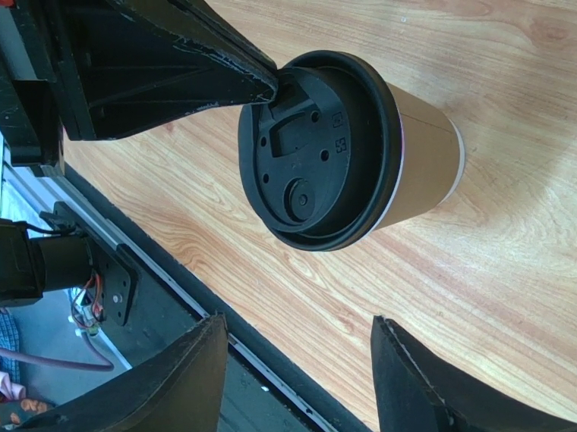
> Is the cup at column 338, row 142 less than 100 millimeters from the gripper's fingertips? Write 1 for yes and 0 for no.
1
